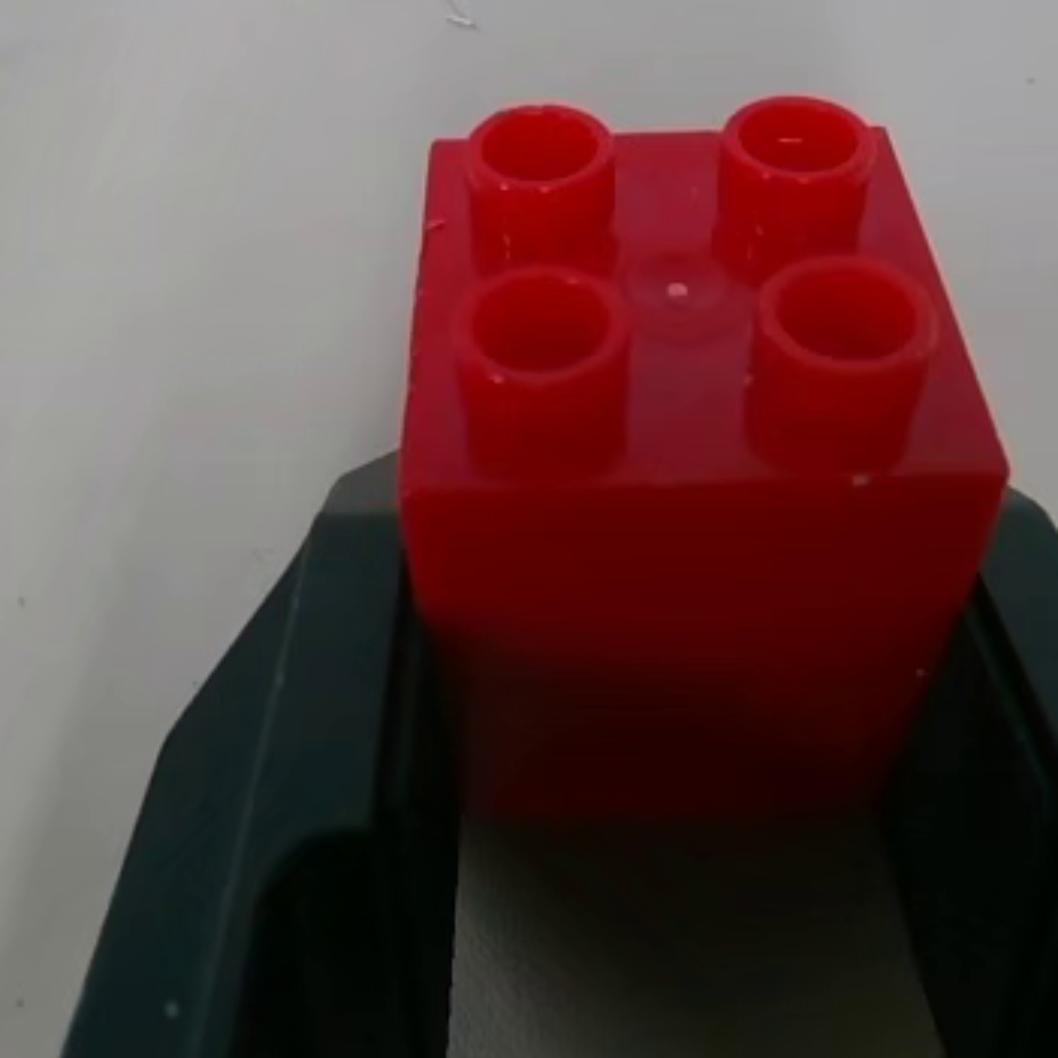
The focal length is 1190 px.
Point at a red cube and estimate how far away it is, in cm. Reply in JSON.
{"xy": [706, 459], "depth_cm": 6.1}
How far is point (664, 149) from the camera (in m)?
0.086
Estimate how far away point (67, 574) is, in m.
0.103
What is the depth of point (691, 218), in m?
0.080
